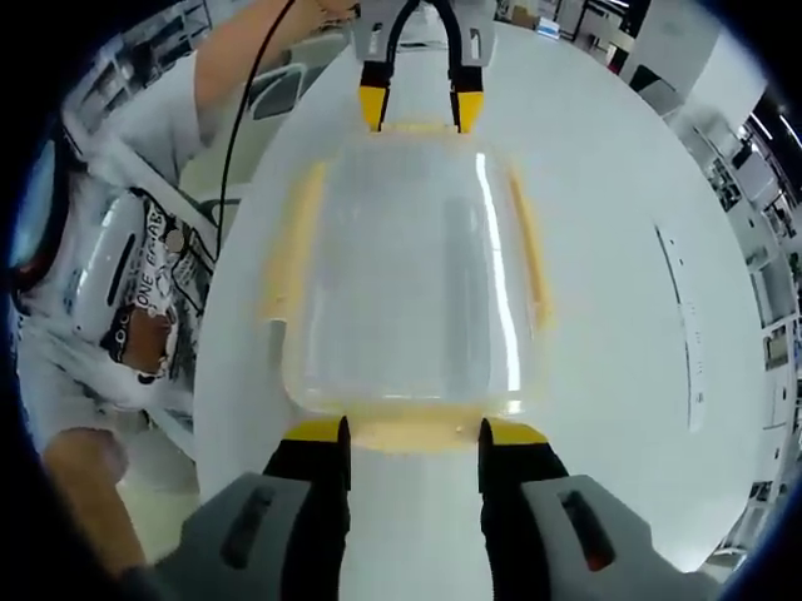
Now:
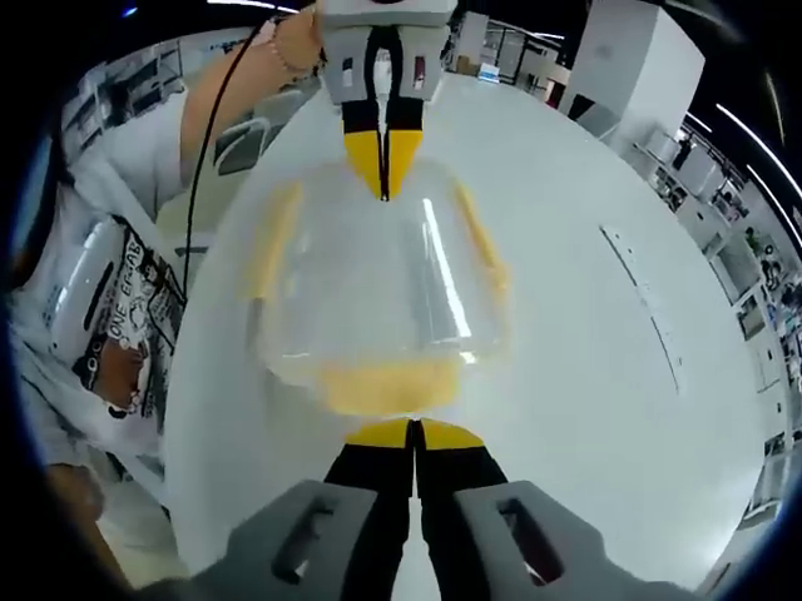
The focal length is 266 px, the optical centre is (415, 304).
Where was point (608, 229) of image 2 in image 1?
[663, 232]
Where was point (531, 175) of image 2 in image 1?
[592, 156]
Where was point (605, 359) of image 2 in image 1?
[630, 385]
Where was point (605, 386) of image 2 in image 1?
[622, 413]
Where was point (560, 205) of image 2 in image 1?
[619, 197]
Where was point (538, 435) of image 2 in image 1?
hidden
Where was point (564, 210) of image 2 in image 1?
[622, 204]
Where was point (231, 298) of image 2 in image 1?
[258, 279]
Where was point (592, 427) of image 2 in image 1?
[597, 452]
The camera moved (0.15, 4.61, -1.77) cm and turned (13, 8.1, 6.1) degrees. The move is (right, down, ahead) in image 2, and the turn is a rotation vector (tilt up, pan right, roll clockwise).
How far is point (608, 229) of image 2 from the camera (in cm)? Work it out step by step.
Match in image 1: (663, 232)
Lens distortion: too large to triangulate
Estimated depth ≈ 34.8 cm
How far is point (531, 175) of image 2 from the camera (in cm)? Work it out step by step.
Match in image 1: (592, 156)
Lens distortion: too large to triangulate
Estimated depth ≈ 40.1 cm
